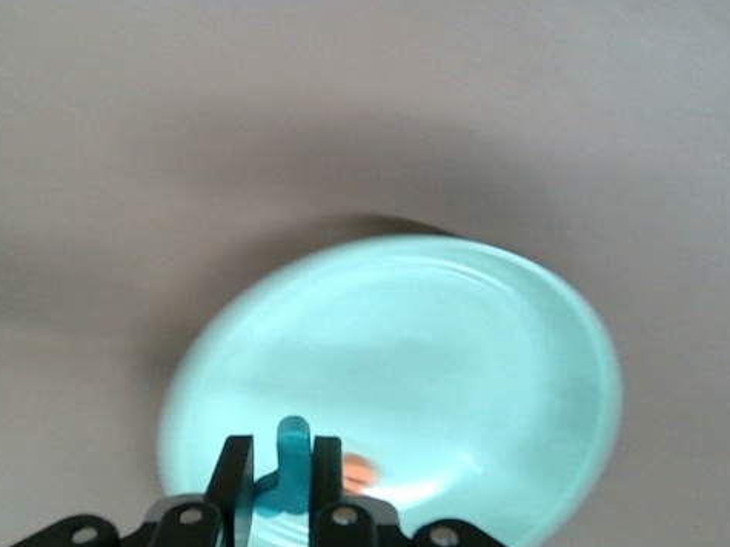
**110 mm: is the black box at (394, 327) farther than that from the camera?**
can't see any black box

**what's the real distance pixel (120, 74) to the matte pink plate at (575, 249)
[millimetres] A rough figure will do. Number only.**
not in the image

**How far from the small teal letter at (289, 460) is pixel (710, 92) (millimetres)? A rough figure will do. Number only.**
227

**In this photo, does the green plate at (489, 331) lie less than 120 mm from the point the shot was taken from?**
no

